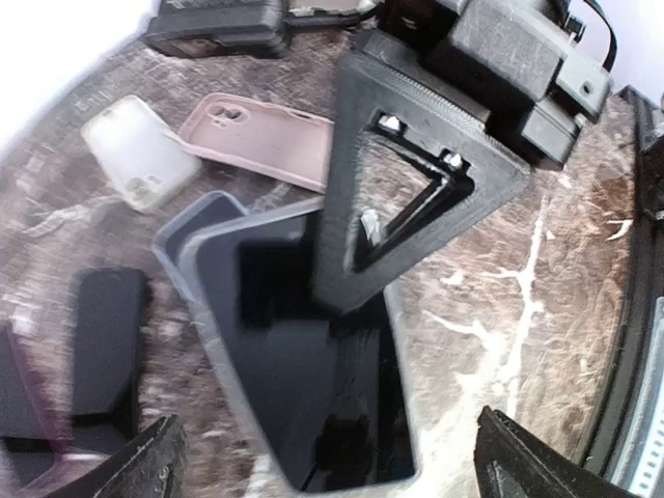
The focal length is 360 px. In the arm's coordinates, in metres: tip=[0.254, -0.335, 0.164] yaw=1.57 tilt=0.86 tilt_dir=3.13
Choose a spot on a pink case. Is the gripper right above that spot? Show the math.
Pink case: pixel (280, 142)
Spot straight below the gripper: (330, 429)
Error right in the image ≈ -0.040 m
Error up in the image ≈ 0.229 m
Image right, in the arm's axes = (cos(yaw), sin(yaw)) = (cos(1.57), sin(1.57)) = (0.001, 1.000)
Image up, in the arm's axes = (-sin(yaw), cos(yaw)) = (-1.000, 0.001)
Move = error right × image right + error up × image up = -0.040 × (0.001, 1.000) + 0.229 × (-1.000, 0.001) = (-0.229, -0.040) m
New position = tip + move = (0.254, -0.335) + (-0.229, -0.040) = (0.025, -0.375) m
Distance to move = √((-0.229)² + (-0.040)²) = 0.232 m
Lined up (within 0.02 m)? 0.232 ≥ 0.02, so no
